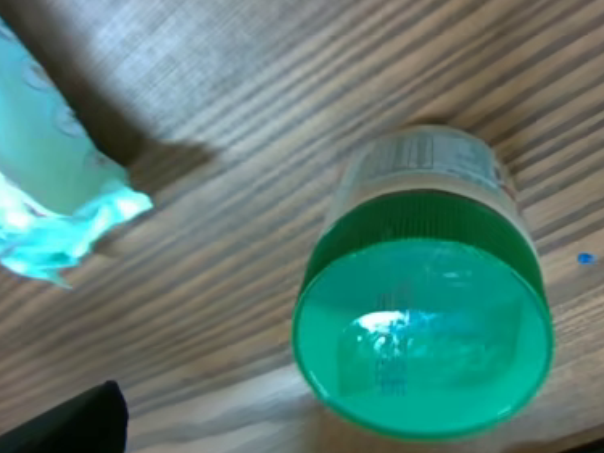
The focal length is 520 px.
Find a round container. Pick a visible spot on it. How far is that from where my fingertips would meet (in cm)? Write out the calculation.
Where the fingertips would meet: pixel (375, 412), depth ≈ 9.5 cm
Round container: pixel (422, 328), depth ≈ 12.5 cm
Ahead = object depth - fingertip depth = 12.5 - 9.5 = 3.0 cm
Right of the fingertips ≈ 1.1 cm
Down from the fingertips ≈ -0.9 cm
Distance = √(ahead² + right² + down²) = √(3.0² + 1.1² + (-0.9)²) = 3.3 cm
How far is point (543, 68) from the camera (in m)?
0.175
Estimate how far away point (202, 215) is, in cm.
21.7
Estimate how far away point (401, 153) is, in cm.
15.9
